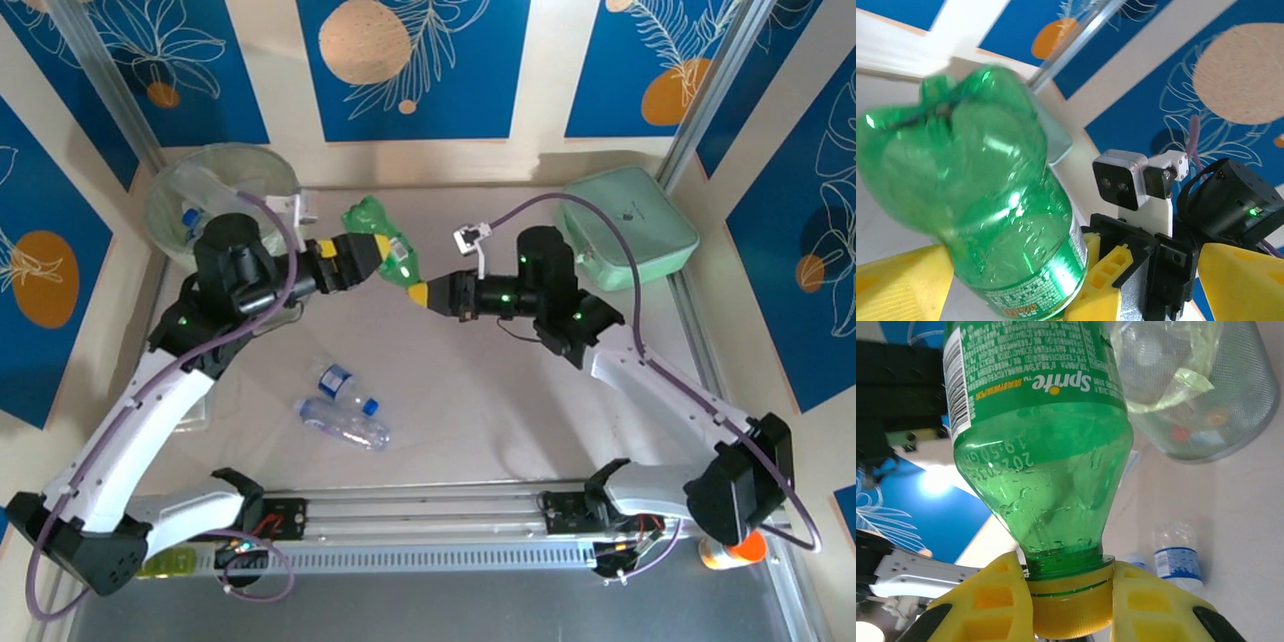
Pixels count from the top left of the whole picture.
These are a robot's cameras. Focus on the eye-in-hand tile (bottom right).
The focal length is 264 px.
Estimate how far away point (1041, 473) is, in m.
0.073
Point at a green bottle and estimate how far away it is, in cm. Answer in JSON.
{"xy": [1043, 441], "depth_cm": 7.2}
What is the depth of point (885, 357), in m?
0.153
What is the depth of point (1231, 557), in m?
0.344
